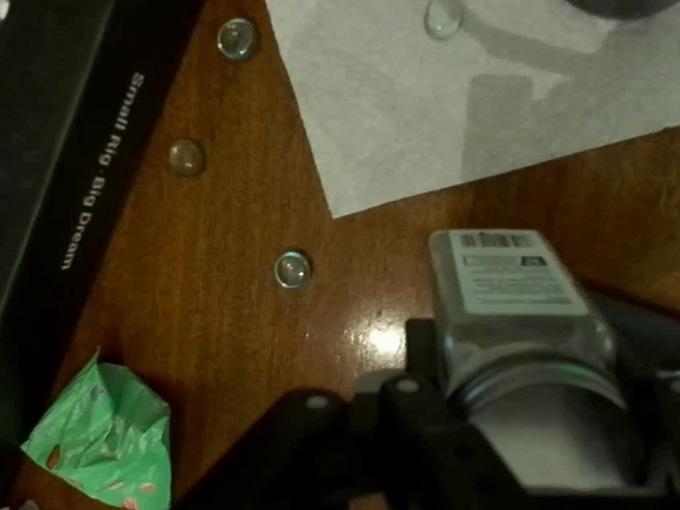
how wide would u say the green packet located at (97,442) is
Around 74mm.
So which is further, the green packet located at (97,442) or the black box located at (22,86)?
The green packet.
